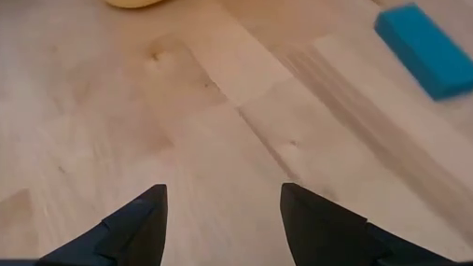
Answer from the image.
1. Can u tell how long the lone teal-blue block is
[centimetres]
7.3 cm
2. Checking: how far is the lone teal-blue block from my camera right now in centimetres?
17.9 cm
